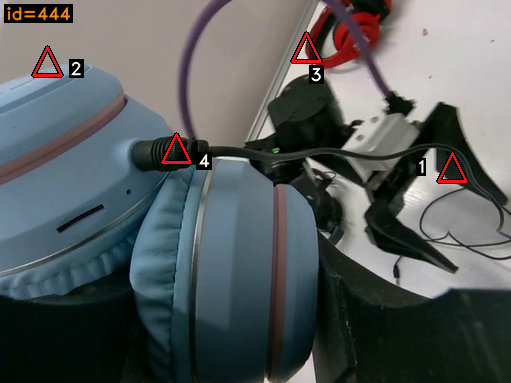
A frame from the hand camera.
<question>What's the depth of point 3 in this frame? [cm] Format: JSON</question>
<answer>{"answer_cm": 69.7}</answer>
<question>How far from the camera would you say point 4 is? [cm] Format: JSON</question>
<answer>{"answer_cm": 9.1}</answer>
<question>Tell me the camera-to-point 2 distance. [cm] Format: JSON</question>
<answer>{"answer_cm": 61.9}</answer>
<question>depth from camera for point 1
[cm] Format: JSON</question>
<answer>{"answer_cm": 33.1}</answer>
